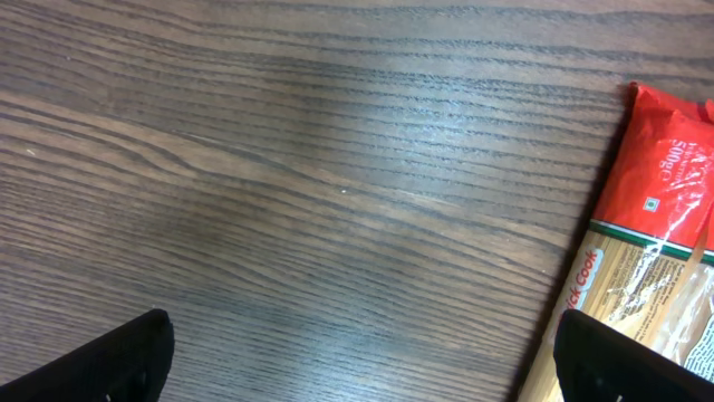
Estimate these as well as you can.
Input: If you want to line up with the pasta package near (636, 271), is it a left or a right move?
(1) right
(2) left
Output: 1
Input: How far must you still advance to be level with the pasta package near (636, 271)?
(1) 2.5 inches
(2) 1.5 inches
Output: 1
